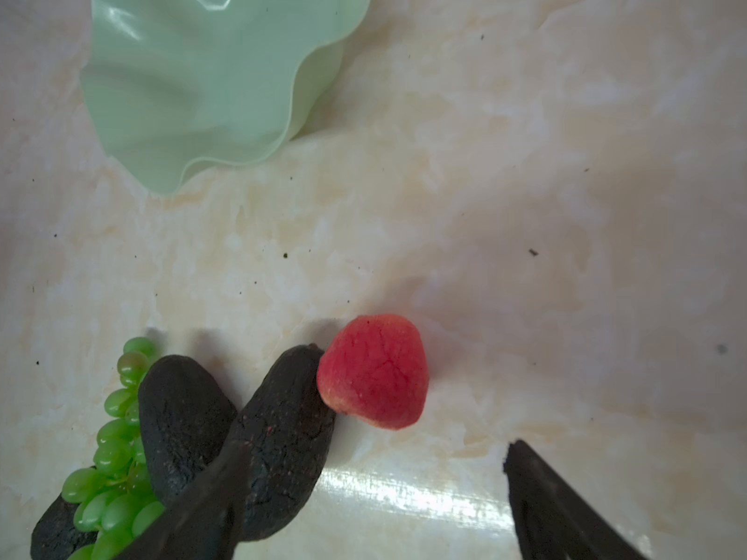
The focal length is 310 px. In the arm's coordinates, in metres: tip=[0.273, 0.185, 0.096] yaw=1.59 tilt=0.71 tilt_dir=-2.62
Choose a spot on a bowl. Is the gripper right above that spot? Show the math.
Bowl: at (204, 78)
Where the gripper would land: (413, 416)
Error right in the picture ≈ -0.181 m
Error up in the picture ≈ 0.231 m
Picture right, in the arm's axes = (cos(yaw), sin(yaw)) = (cos(1.59), sin(1.59)) = (-0.019, 1.000)
Picture up, in the arm's axes = (-sin(yaw), cos(yaw)) = (-1.000, -0.019)
Move = error right × picture right + error up × picture up = -0.181 × (-0.019, 1.000) + 0.231 × (-1.000, -0.019) = (-0.228, -0.185) m
New position = tip + move = (0.273, 0.185) + (-0.228, -0.185) = (0.045, 0.000) m
Distance to move = √((-0.228)² + (-0.185)²) = 0.294 m
Lined up (within 0.02 m)? 0.294 ≥ 0.02, so no
